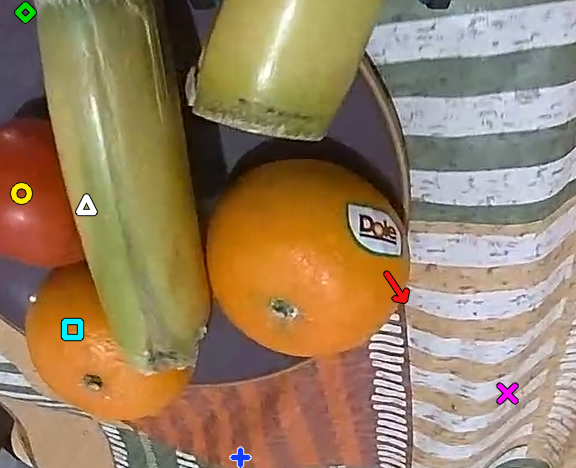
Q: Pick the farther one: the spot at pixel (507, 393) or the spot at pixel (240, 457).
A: The spot at pixel (240, 457)
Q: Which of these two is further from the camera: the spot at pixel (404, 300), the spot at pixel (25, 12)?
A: The spot at pixel (404, 300)
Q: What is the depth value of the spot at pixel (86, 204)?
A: Approximately 5.2in
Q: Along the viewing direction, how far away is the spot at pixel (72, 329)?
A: Approximately 6.8in
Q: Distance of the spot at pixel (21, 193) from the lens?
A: Approximately 5.6in
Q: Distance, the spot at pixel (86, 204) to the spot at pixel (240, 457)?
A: Approximately 8.0in
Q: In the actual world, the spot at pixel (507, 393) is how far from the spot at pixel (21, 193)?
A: Approximately 7.9in
